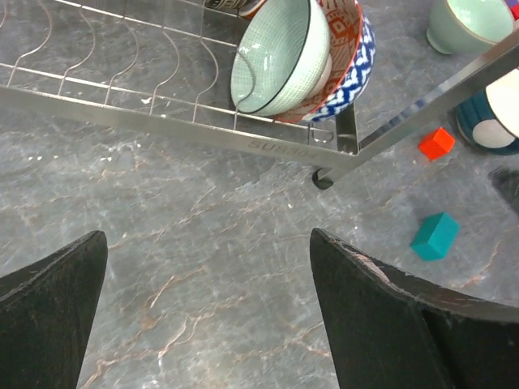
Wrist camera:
The TCP must translate sideways to align with the bowl at column 283, row 50, by 72 mm to the right.
Measured from the camera, the bowl at column 283, row 50 is 334 mm away.
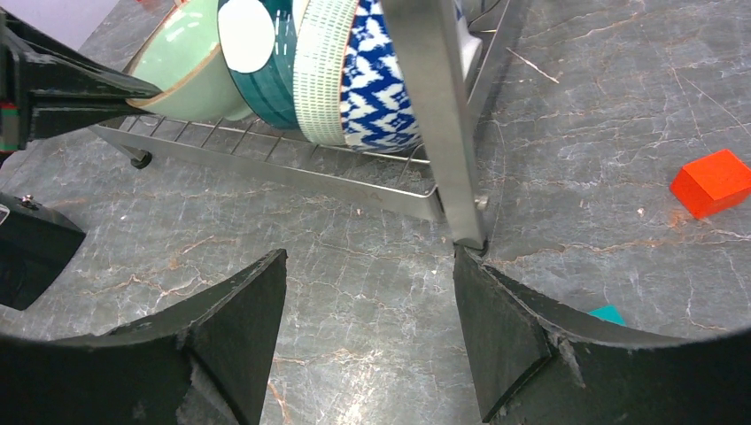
The TCP must translate sideways to align with the orange block at column 710, row 186, by 185 mm to the right.
Measured from the camera, the orange block at column 710, row 186 is 206 mm away.
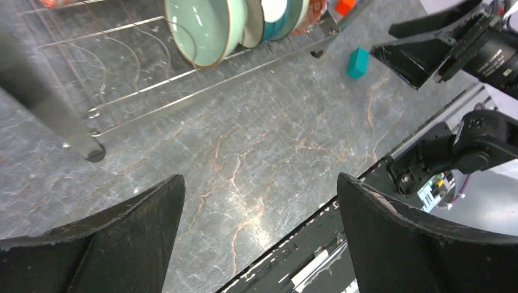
The TCP must translate sideways to align with the teal bowl at column 206, row 22, by 67 mm to the left.
Measured from the camera, the teal bowl at column 206, row 22 is 325 mm away.
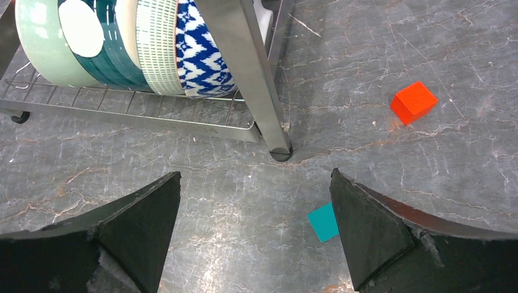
The TCP must translate sideways to align with the pale green bowl at column 54, row 62, by 170 mm to the left.
Measured from the camera, the pale green bowl at column 54, row 62 is 221 mm away.
